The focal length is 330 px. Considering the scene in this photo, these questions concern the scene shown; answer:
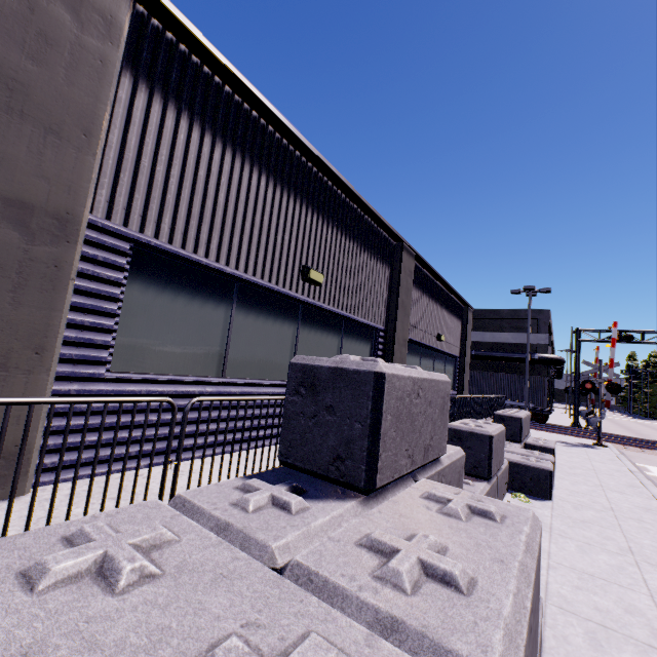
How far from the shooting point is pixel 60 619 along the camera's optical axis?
108 centimetres

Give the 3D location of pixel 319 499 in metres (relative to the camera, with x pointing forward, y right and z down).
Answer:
(2.29, -0.06, 1.19)

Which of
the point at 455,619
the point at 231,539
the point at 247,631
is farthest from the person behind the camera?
the point at 231,539

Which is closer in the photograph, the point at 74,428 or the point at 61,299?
the point at 61,299

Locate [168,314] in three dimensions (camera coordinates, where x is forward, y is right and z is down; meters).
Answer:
(4.04, -1.96, -0.17)

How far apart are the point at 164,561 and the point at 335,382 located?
1.58m

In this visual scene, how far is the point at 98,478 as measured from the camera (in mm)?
3283

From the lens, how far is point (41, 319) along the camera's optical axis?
2.79 m

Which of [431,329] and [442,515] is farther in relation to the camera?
[431,329]

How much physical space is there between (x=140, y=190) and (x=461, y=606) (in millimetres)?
4365

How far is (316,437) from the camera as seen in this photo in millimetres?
2709

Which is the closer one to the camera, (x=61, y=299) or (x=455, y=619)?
(x=455, y=619)

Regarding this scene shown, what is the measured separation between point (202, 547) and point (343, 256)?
6061 mm

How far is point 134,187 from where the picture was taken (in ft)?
11.7

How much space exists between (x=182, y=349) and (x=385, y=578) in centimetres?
355

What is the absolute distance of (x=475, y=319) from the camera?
35969mm

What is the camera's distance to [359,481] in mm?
2430

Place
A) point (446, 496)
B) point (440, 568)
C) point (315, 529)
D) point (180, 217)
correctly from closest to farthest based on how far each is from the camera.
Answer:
point (440, 568), point (315, 529), point (446, 496), point (180, 217)

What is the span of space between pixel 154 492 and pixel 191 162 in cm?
375

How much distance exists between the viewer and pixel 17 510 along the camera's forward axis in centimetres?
253

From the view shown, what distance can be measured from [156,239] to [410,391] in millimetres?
3240

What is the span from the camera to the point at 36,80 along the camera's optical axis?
2727 millimetres

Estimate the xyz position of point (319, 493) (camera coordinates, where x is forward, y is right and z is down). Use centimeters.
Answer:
(241, -6, 121)
